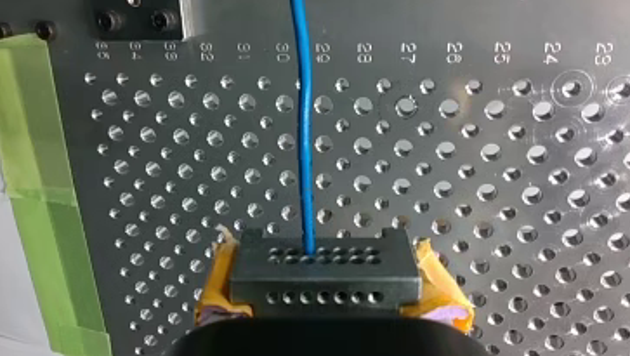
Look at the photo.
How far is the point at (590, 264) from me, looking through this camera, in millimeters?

251mm or so.

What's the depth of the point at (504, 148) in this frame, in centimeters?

The depth is 24.2cm.

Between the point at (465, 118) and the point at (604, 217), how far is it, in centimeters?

~7.8cm

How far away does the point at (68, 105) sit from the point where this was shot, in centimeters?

29.6cm, roughly.

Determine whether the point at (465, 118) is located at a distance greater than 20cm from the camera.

yes

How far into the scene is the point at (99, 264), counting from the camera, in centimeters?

The depth is 33.2cm.

